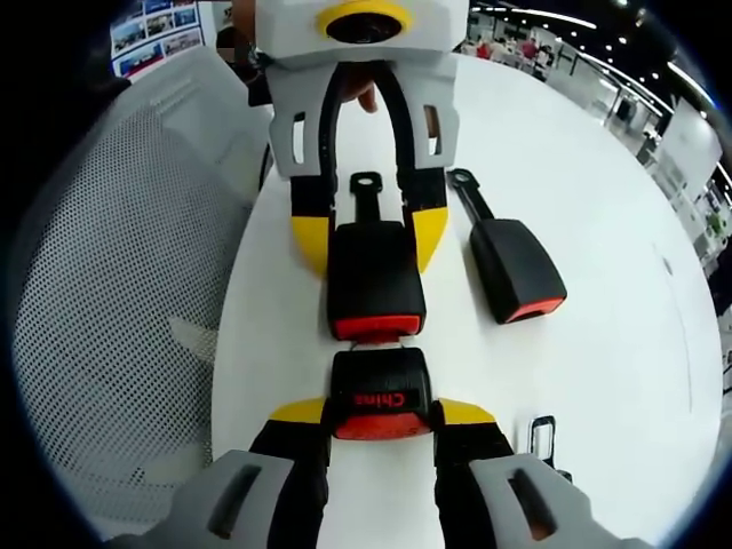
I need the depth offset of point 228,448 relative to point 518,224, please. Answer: -0.046 m
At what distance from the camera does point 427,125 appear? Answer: 0.109 m
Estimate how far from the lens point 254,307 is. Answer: 0.159 m
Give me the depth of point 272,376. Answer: 0.137 m
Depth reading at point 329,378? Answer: 0.137 m
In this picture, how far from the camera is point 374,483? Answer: 0.106 m
